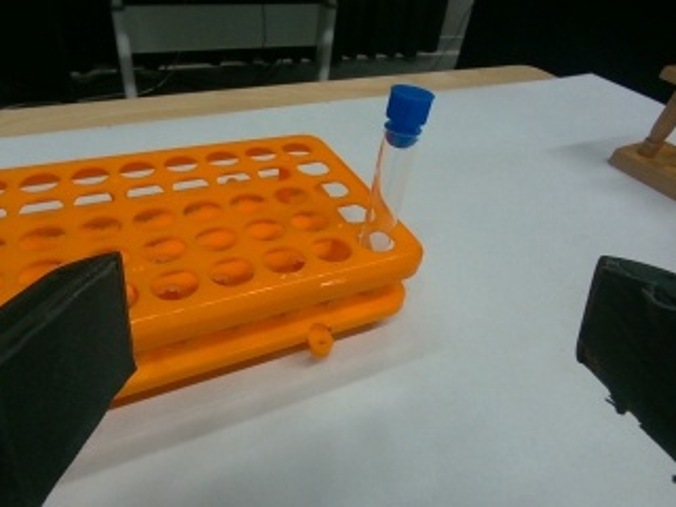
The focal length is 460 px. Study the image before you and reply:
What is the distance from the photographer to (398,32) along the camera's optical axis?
2422 millimetres

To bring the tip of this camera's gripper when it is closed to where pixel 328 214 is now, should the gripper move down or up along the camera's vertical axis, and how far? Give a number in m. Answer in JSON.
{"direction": "up", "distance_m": 0.026}

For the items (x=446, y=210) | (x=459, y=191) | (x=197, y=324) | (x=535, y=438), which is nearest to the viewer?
(x=197, y=324)

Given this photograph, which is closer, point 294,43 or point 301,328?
point 301,328

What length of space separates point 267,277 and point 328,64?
5.829 ft

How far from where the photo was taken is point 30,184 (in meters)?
0.22

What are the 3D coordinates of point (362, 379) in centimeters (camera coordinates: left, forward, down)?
(-1.1, 21.0, 5.7)

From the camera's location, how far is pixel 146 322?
0.524 ft

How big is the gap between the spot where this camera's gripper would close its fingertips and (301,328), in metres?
0.09

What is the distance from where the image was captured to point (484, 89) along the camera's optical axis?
52.9cm

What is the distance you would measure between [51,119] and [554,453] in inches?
17.41

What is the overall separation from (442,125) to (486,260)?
0.642ft

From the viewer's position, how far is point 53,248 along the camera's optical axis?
180 mm

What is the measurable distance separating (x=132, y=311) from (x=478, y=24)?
5.050 feet

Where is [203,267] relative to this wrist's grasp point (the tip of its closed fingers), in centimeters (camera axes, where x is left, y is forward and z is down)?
(5.7, 6.8, -0.2)

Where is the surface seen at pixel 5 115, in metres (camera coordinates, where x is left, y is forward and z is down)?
(0.294, 0.386, -0.123)

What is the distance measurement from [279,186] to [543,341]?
0.16 meters

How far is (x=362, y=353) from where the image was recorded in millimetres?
221

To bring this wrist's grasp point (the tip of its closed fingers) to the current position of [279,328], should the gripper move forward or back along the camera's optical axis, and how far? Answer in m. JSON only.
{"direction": "forward", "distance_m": 0.082}

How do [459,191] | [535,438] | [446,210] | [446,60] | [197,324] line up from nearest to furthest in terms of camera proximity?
[197,324], [535,438], [446,210], [459,191], [446,60]

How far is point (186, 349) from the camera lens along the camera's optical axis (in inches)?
7.04

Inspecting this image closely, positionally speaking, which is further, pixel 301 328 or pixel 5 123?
pixel 5 123

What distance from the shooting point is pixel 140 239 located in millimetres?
189

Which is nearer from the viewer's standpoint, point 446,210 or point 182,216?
point 182,216

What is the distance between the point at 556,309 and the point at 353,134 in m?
0.22

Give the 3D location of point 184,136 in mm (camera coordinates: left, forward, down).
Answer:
(122, 359, -93)

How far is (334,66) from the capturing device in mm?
2309
